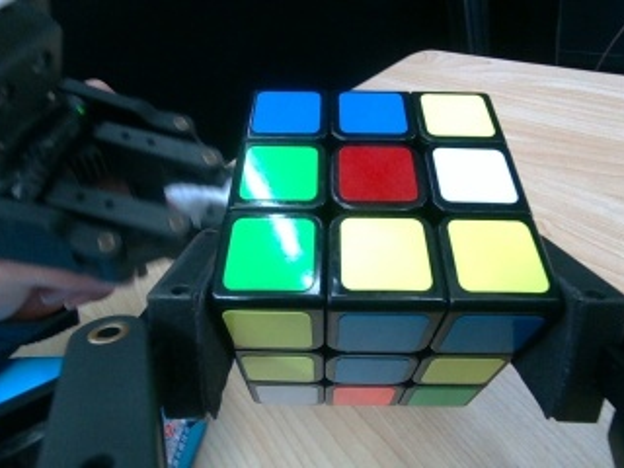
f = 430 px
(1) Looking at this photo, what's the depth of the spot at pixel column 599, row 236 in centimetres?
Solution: Its depth is about 24.1 cm.
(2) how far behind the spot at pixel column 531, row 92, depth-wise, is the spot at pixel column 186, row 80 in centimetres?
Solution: About 32.8 cm.
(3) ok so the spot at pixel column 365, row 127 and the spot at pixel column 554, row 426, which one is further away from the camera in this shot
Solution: Looks like the spot at pixel column 554, row 426.
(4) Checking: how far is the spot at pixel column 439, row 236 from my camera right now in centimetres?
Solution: That's 6.6 cm.
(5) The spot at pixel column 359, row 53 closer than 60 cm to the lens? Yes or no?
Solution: no
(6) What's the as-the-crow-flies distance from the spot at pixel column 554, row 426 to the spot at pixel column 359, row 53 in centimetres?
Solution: My estimate is 91.3 cm.
